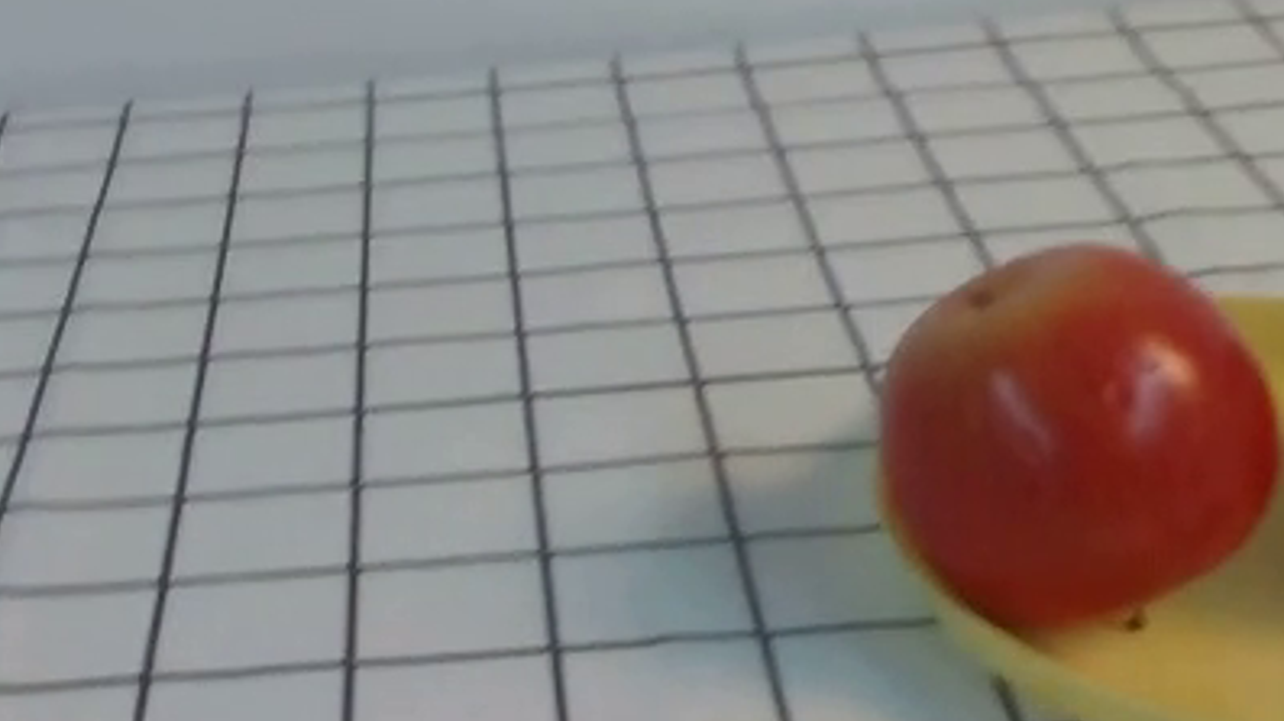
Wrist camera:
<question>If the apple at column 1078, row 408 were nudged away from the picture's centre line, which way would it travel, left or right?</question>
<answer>right</answer>
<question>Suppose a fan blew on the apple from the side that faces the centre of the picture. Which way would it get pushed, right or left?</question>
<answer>right</answer>
